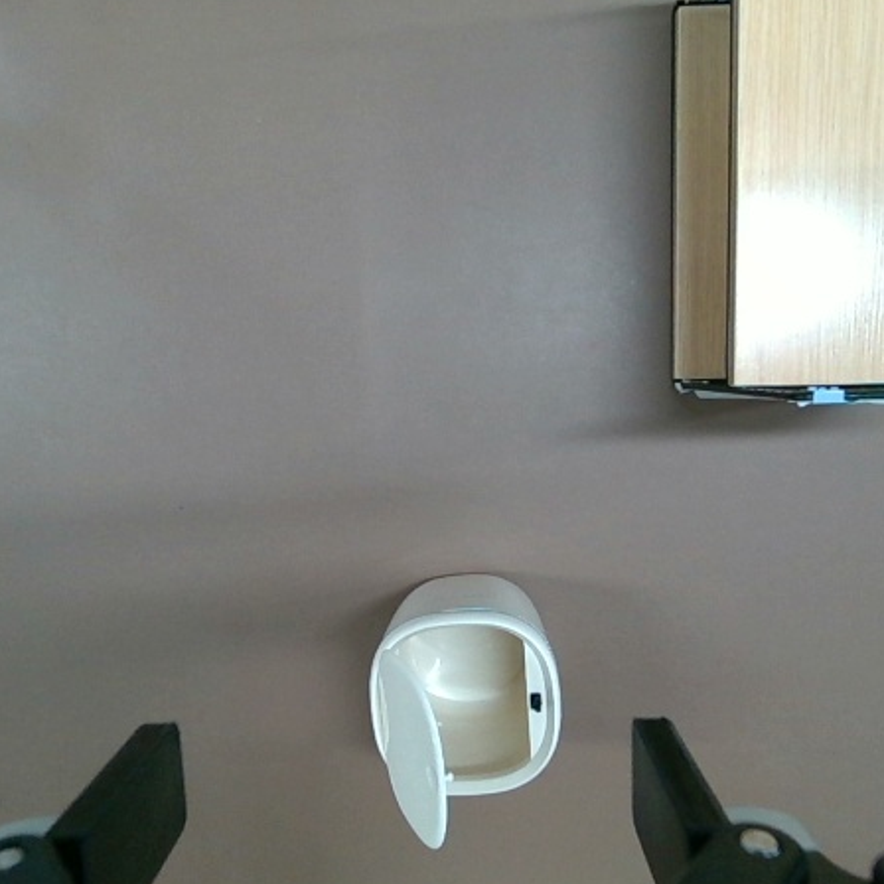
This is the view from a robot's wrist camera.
<question>How long is a straight line from the fingertips to the lid? Answer in cm. Roughly is fine. Reply in plain English.</question>
<answer>Right now, the lid is 39 cm from the gripper tips.</answer>
